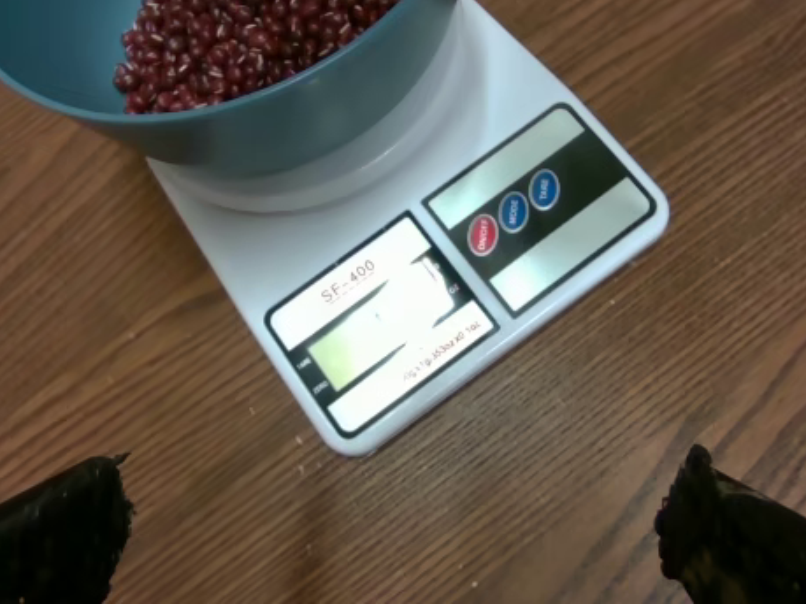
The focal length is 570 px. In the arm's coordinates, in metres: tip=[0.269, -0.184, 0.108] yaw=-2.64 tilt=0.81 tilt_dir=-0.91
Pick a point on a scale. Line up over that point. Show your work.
Scale: pixel (401, 253)
Going straight down, the gripper lands at: (453, 492)
Gap right in the picture ≈ -0.016 m
Gap up in the picture ≈ 0.083 m
Picture right, in the arm's axes = (cos(yaw), sin(yaw)) = (cos(-2.64), sin(-2.64)) = (-0.877, -0.481)
Picture up, in the arm's axes = (-sin(yaw), cos(yaw)) = (0.481, -0.877)
Move = gap right * picture right + gap up * picture up = -0.016 * (-0.877, -0.481) + 0.083 * (0.481, -0.877) = (0.054, -0.065) m
New position = tip + move = (0.269, -0.184) + (0.054, -0.065) = (0.323, -0.249) m
Distance to move = sqrt(0.054^2 + (-0.065)^2) = 0.085 m
Lined up before the move (within 0.02 m)? 0.085 >= 0.02, so no
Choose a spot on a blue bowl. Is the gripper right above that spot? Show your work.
Blue bowl: pixel (46, 21)
Going straight down, the gripper lands at: (453, 492)
Gap right in the picture ≈ -0.136 m
Gap up in the picture ≈ 0.154 m
Picture right, in the arm's axes = (cos(yaw), sin(yaw)) = (cos(-2.64), sin(-2.64)) = (-0.877, -0.481)
Picture up, in the arm's axes = (-sin(yaw), cos(yaw)) = (0.481, -0.877)
Move = gap right * picture right + gap up * picture up = -0.136 * (-0.877, -0.481) + 0.154 * (0.481, -0.877) = (0.193, -0.070) m
New position = tip + move = (0.269, -0.184) + (0.193, -0.070) = (0.462, -0.254) m
Distance to move = sqrt(0.193^2 + (-0.070)^2) = 0.205 m
Lined up (within 0.02 m)? 0.205 >= 0.02, so no
